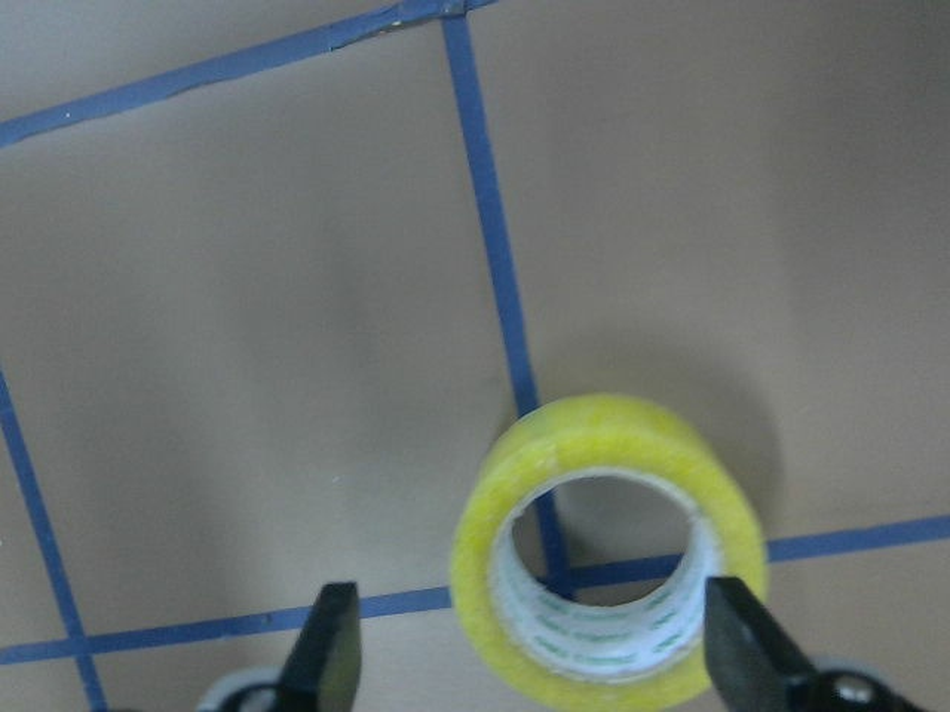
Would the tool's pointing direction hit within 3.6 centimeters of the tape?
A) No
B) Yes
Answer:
A
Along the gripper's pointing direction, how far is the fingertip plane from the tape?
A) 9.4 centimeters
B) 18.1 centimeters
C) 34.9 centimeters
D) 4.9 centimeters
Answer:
A
